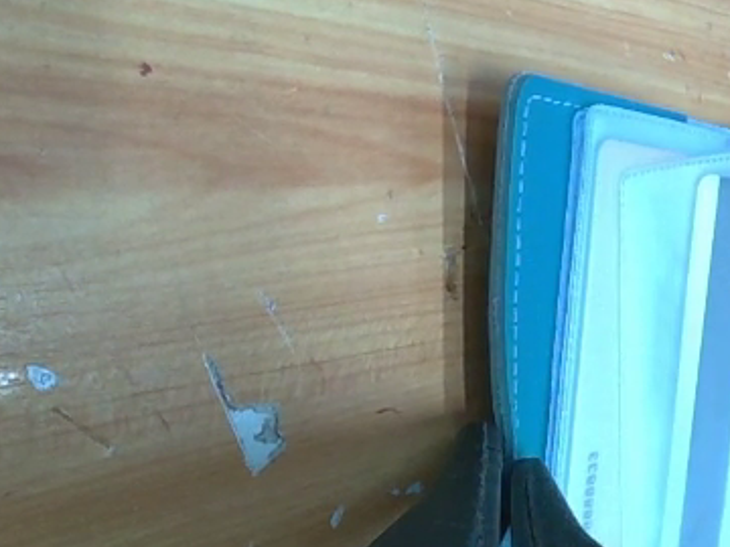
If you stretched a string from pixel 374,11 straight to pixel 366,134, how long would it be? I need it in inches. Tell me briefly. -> In the real scene, pixel 374,11 and pixel 366,134 are separated by 0.7in, point to point.
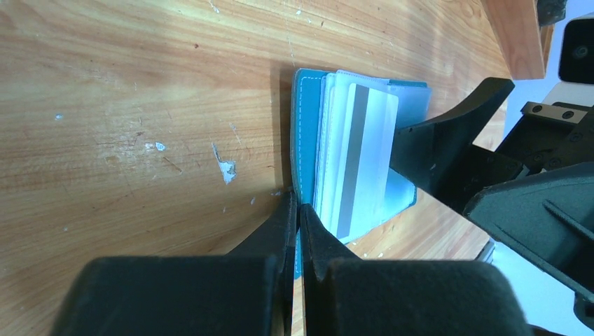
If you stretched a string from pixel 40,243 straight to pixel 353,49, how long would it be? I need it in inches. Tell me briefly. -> In the real scene, pixel 40,243 and pixel 353,49 are separated by 6.5in, point to point.
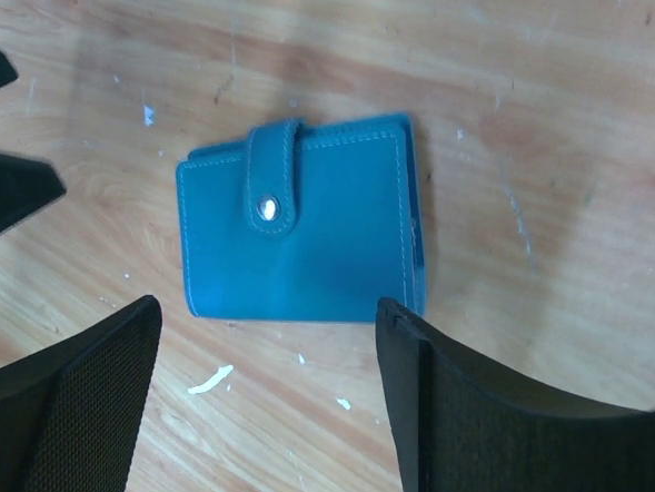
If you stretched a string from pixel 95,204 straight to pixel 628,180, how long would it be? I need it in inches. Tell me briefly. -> In the real scene, pixel 95,204 and pixel 628,180 are separated by 9.6in, point to point.
